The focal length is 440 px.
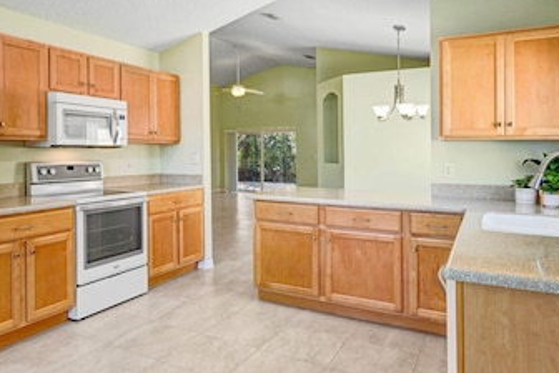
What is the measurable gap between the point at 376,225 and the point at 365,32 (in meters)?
3.64

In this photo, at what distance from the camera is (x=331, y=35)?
6.63m

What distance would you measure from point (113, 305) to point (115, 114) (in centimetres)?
168

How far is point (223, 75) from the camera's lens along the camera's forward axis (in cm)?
1057

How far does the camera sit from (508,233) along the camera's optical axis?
7.25 ft

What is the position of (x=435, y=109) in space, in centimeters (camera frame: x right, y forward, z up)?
(127, 374, 66)

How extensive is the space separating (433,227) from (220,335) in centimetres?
166

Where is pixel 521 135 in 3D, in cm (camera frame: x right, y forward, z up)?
(163, 314, 36)

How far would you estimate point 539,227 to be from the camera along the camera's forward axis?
8.58 feet

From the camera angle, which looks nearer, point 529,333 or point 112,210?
point 529,333

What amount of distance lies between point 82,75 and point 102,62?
276 mm

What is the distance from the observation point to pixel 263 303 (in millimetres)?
3836

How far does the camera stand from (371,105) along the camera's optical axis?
7.48 metres

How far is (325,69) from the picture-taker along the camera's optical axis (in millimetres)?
8499

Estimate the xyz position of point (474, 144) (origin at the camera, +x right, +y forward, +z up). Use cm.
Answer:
(152, 361, 36)

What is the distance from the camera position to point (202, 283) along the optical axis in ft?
14.3

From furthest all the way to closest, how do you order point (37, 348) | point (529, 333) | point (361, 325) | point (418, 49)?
point (418, 49), point (361, 325), point (37, 348), point (529, 333)

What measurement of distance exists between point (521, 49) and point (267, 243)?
235cm

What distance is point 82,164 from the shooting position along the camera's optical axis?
383cm

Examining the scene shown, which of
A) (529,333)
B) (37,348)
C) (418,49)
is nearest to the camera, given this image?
(529,333)

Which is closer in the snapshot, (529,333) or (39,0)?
(529,333)

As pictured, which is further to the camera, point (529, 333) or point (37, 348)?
point (37, 348)

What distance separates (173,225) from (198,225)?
1.44 ft
